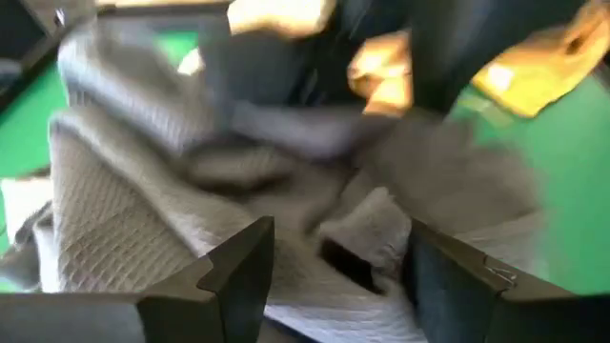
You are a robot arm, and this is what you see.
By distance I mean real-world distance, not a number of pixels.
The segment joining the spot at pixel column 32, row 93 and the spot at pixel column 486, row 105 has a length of 0.555 metres.
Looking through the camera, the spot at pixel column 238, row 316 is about 0.070 metres away.
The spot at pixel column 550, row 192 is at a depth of 0.267 metres.
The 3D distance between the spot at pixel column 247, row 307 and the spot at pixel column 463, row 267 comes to 0.052 metres.
